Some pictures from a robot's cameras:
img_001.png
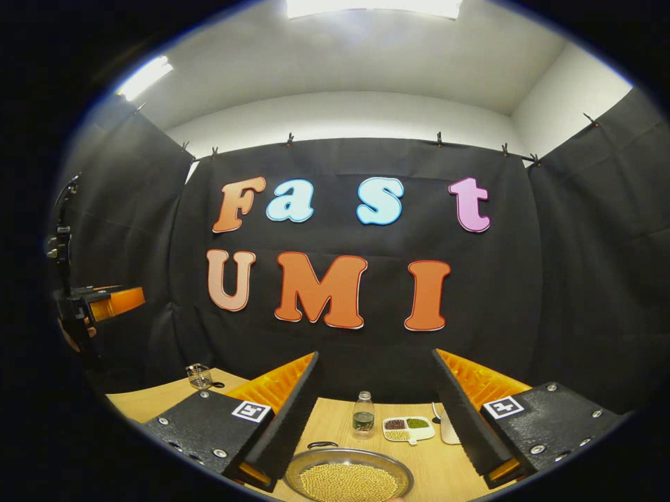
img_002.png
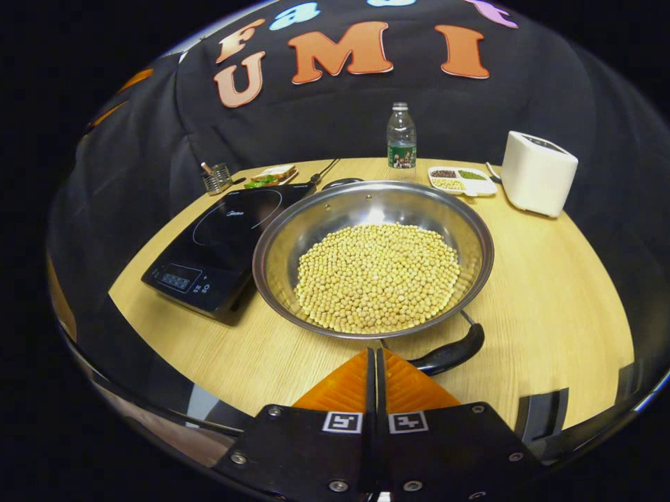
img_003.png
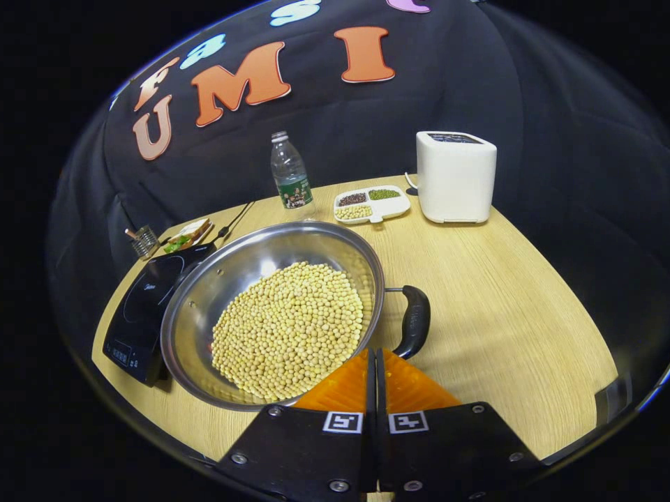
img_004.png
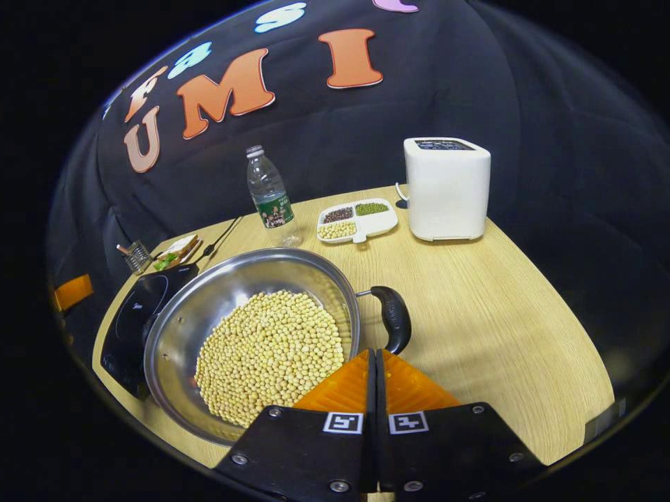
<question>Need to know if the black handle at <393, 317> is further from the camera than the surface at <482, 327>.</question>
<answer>No</answer>
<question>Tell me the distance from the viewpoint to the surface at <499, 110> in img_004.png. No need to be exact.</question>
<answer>43 centimeters</answer>
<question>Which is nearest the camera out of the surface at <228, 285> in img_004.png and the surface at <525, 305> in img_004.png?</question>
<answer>The surface at <525, 305> in img_004.png</answer>
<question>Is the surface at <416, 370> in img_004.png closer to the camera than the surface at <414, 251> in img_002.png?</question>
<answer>Yes</answer>
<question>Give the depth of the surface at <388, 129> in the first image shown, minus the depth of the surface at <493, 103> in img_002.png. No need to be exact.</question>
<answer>109 centimeters</answer>
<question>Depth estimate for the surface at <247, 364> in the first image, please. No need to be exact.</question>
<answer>83 centimeters</answer>
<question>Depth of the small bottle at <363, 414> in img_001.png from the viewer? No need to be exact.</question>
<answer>43 centimeters</answer>
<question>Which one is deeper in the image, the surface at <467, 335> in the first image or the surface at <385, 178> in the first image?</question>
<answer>The surface at <385, 178> in the first image</answer>
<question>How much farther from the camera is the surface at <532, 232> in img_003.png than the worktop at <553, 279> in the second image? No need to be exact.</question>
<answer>38 centimeters</answer>
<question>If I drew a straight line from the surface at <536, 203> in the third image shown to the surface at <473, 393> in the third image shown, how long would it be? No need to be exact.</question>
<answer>77 centimeters</answer>
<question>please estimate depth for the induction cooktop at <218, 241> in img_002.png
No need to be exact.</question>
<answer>33 centimeters</answer>
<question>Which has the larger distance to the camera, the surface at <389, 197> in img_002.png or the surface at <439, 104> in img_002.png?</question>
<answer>The surface at <439, 104> in img_002.png</answer>
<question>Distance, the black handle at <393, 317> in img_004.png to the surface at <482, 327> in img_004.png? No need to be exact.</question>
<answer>12 centimeters</answer>
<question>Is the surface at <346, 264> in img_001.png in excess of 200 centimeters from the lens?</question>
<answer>No</answer>
